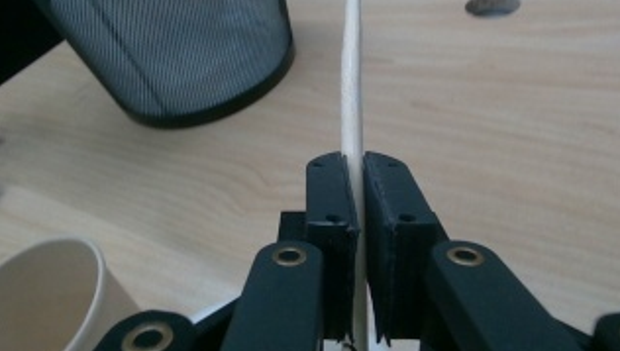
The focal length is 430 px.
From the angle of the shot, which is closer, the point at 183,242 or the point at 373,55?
the point at 183,242

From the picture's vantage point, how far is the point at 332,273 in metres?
0.08

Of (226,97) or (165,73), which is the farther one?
(226,97)

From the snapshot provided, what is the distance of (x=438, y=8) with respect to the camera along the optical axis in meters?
0.42

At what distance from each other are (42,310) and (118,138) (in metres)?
0.21

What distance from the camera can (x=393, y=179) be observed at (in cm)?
9.2

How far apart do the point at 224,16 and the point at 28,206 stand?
9.10 inches

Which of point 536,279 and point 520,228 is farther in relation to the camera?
point 520,228

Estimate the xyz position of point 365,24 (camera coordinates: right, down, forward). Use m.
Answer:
(0.058, -0.155, 0.431)

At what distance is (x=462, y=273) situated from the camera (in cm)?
6.5

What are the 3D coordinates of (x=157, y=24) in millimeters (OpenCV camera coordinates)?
(-112, -112, 312)

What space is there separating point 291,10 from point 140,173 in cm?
26.3

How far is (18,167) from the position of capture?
0.41 meters

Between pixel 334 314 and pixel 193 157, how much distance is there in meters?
0.29

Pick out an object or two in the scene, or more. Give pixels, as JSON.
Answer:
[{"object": "mesh bin", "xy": [167, 14]}]

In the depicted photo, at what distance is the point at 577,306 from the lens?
205 millimetres

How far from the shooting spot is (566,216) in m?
0.24

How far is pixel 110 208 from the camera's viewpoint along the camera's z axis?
1.105 ft
